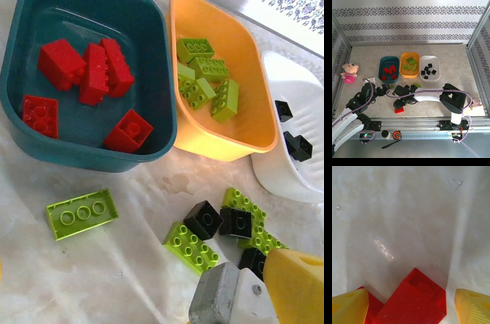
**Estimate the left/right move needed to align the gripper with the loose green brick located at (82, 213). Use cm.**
Left: 4.7cm

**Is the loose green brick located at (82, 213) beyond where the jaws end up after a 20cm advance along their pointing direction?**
No

